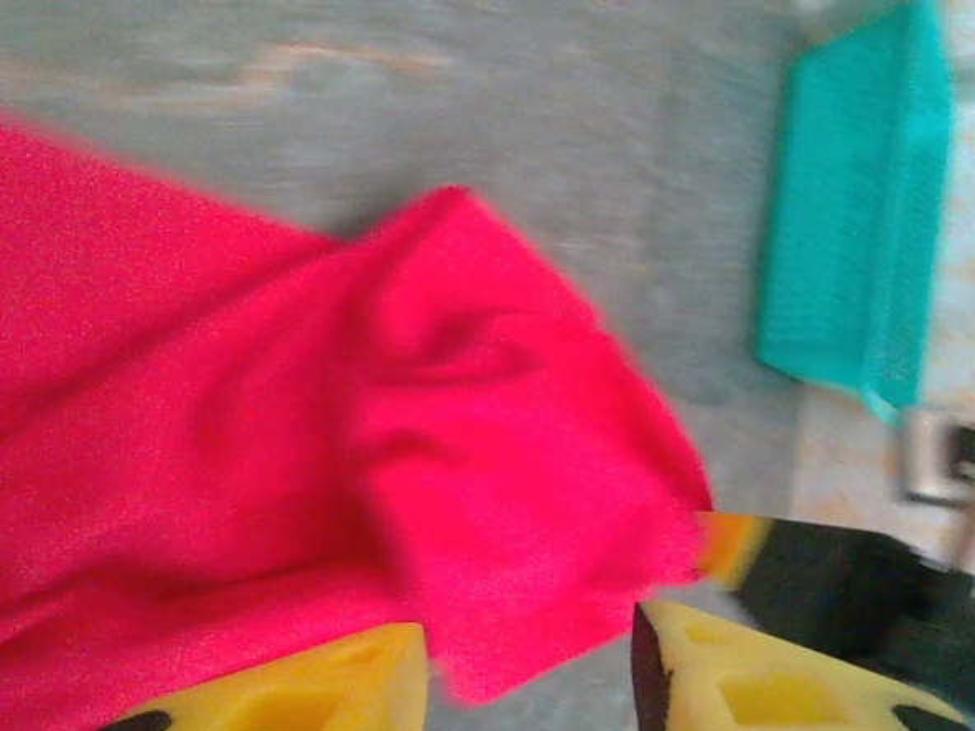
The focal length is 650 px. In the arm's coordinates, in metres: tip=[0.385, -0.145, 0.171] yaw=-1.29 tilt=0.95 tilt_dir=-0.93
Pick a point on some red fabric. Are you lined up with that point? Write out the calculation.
Red fabric: pixel (284, 440)
Going straight down, the gripper lands at: (120, 473)
Error right in the image ≈ 0.048 m
Error up in the image ≈ 0.002 m
Image right, in the arm's axes = (cos(yaw), sin(yaw)) = (cos(-1.29), sin(-1.29)) = (0.277, -0.961)
Image up, in the arm's axes = (-sin(yaw), cos(yaw)) = (0.961, 0.277)
Move = error right × image right + error up × image up = 0.048 × (0.277, -0.961) + 0.002 × (0.961, 0.277) = (0.015, -0.046) m
Goal = tip + move = (0.385, -0.145) + (0.015, -0.046) = (0.400, -0.191) m
Distance to move = √(0.015² + (-0.046)²) = 0.048 m
Lined up (within 0.02 m)? 0.048 ≥ 0.02, so no
